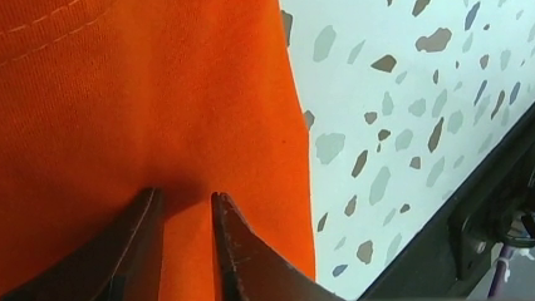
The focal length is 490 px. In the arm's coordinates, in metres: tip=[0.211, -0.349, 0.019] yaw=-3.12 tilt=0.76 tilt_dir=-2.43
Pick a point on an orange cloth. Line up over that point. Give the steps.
Orange cloth: at (44, 30)
Spot straight below the gripper: (185, 200)
Offset right in the image ~ -0.041 m
Offset up in the image ~ 0.059 m
Image right, in the arm's axes = (cos(yaw), sin(yaw)) = (cos(-3.12), sin(-3.12)) = (-1.000, -0.022)
Image up, in the arm's axes = (-sin(yaw), cos(yaw)) = (0.022, -1.000)
Move = offset right * image right + offset up * image up = -0.041 * (-1.000, -0.022) + 0.059 * (0.022, -1.000) = (0.042, -0.058) m
New position = tip + move = (0.211, -0.349) + (0.042, -0.058) = (0.253, -0.407) m
Length of the move = sqrt(0.042**2 + (-0.058)**2) = 0.072 m
Lined up before the move (within 0.02 m)? 0.072 >= 0.02, so no
